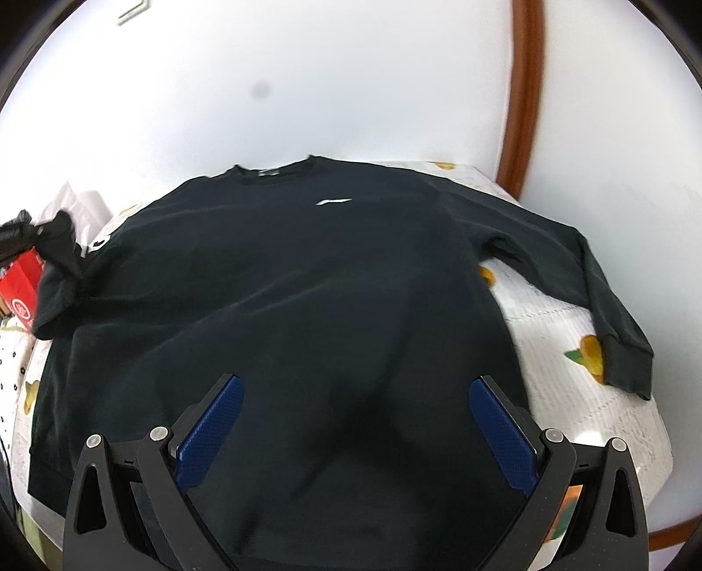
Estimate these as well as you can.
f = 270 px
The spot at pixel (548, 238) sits 30.3 centimetres from the camera.
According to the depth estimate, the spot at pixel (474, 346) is 19.2 centimetres from the camera.
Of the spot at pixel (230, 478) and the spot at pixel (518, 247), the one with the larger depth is the spot at pixel (518, 247).
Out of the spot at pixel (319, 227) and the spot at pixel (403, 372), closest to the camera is the spot at pixel (403, 372).
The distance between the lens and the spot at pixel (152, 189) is 49.3 centimetres.
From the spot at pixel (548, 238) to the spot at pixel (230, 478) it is 44.0 centimetres.
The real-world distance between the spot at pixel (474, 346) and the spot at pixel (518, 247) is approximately 14.7 centimetres.
